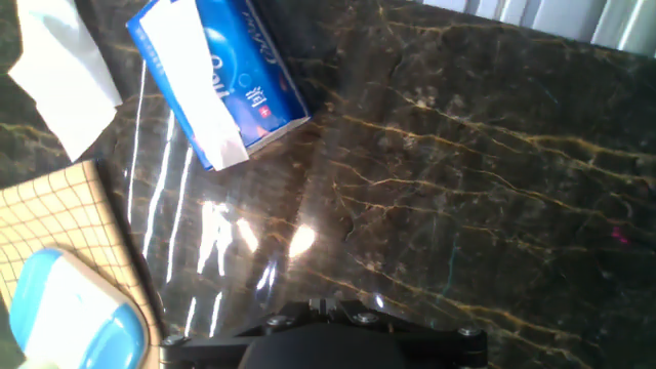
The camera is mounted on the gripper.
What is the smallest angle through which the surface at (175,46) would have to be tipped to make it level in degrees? 1
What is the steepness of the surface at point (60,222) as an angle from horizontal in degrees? 19
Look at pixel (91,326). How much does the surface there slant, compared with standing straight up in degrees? 85
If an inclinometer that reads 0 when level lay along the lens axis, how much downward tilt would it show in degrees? 66
